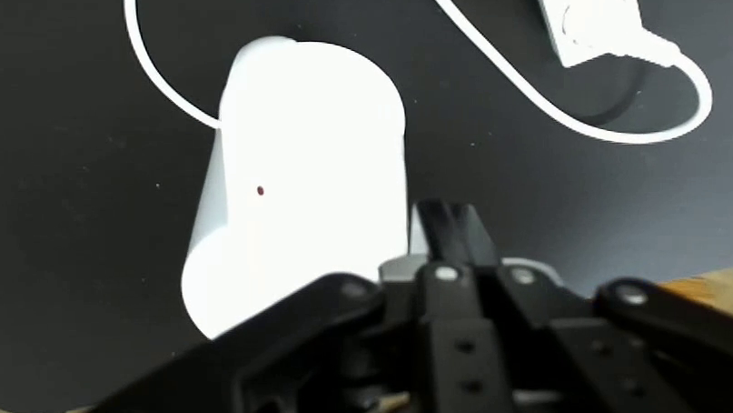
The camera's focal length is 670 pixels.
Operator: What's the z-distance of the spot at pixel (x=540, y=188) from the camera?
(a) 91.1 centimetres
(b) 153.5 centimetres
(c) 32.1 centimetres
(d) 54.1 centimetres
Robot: (d)
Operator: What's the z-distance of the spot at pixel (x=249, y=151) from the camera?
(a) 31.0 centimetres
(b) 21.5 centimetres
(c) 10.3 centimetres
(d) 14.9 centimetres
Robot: (a)
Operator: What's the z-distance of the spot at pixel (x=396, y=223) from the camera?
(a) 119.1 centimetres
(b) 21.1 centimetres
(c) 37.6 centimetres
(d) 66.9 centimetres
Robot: (c)
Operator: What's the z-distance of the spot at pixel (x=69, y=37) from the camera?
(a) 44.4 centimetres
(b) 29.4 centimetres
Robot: (a)
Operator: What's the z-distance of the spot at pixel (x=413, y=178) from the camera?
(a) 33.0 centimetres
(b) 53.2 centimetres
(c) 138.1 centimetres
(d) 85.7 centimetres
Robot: (b)
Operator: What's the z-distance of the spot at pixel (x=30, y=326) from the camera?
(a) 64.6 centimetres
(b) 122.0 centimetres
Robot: (a)
